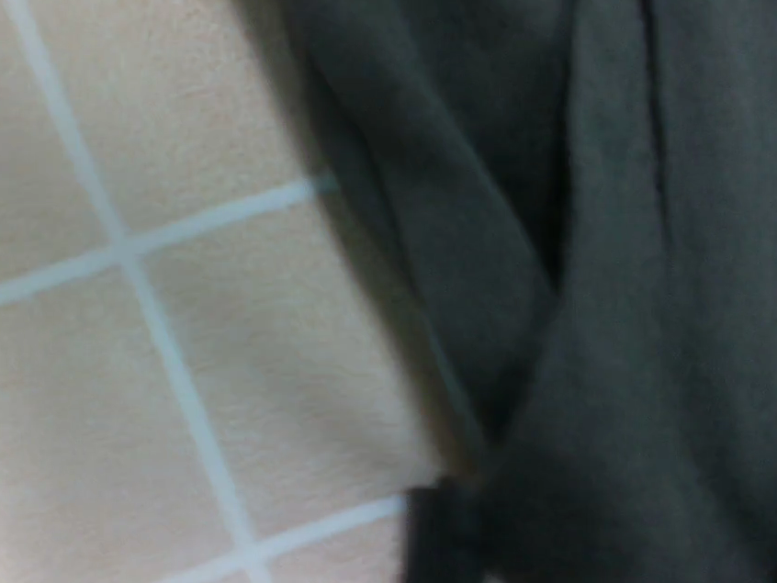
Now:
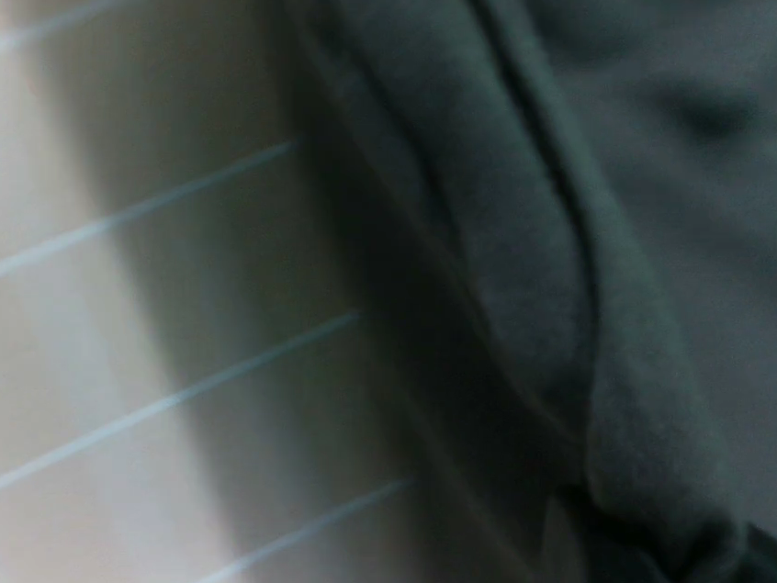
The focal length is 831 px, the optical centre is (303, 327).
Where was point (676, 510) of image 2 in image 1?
on the gripper
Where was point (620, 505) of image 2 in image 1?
on the gripper
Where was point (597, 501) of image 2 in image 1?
on the gripper
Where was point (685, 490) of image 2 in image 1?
on the gripper
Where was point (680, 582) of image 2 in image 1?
on the gripper
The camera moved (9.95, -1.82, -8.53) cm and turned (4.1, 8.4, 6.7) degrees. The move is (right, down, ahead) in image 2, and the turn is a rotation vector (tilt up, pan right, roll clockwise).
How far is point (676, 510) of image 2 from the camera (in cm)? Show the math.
Same point in image 1: it moves with the camera, so can't triangulate
Estimated depth ≈ 11.3 cm
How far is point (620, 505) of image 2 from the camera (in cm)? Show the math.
Same point in image 1: it moves with the camera, so can't triangulate
Estimated depth ≈ 11.1 cm
